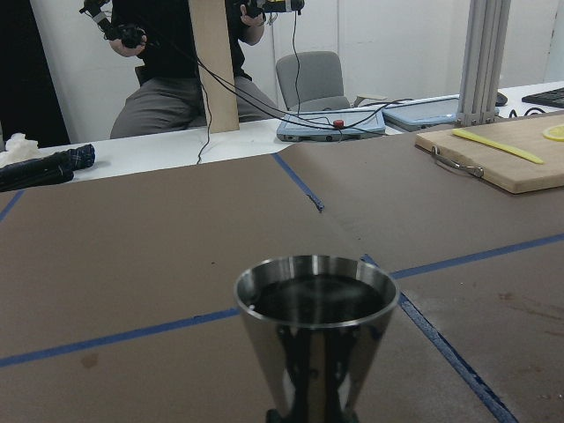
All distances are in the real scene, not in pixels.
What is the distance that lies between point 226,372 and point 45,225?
361 mm

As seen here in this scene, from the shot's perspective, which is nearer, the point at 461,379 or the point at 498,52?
the point at 461,379

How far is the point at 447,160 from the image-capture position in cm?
59.4

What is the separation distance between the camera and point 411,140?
723 millimetres

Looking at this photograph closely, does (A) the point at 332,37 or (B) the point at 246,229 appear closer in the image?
(B) the point at 246,229

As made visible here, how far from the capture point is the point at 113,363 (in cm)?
29.8

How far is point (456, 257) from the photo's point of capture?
0.390 meters

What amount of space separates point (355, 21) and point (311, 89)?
70.0 centimetres

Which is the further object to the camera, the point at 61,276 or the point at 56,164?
the point at 56,164

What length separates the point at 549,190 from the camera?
506 millimetres

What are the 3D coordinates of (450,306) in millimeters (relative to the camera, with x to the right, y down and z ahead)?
(135, 74, 329)

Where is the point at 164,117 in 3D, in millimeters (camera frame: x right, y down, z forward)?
(-410, -335, 1424)

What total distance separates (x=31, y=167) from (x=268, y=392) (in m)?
0.875

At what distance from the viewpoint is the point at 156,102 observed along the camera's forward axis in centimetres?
143.9

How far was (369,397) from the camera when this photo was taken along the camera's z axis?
25.7 centimetres

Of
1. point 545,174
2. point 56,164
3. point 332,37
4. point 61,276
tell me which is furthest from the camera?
point 332,37

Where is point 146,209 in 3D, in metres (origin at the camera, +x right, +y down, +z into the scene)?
(-0.179, -0.006, 0.540)

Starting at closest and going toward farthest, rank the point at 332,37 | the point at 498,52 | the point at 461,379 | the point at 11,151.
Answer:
the point at 461,379 < the point at 498,52 < the point at 11,151 < the point at 332,37

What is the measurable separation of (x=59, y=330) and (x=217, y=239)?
17.6 centimetres

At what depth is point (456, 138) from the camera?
25.88 inches

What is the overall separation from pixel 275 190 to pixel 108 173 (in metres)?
0.607

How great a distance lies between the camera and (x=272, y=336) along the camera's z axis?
107 mm

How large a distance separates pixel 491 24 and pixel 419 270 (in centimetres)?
53.8
